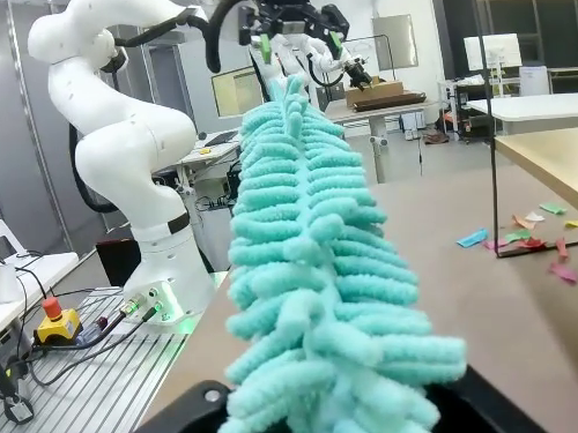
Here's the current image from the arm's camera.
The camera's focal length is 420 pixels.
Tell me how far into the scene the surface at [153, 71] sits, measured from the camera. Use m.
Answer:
I'd say 4.997m.
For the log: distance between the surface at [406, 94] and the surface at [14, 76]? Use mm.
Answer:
Best guess: 3477mm.
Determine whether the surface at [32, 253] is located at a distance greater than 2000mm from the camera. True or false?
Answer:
False.
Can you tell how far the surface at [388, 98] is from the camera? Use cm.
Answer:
The surface at [388, 98] sits about 218.1cm away.
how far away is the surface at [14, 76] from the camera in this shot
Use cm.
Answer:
I'd estimate 319.4cm.
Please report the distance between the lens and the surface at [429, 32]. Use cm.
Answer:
It's about 570.2cm away.
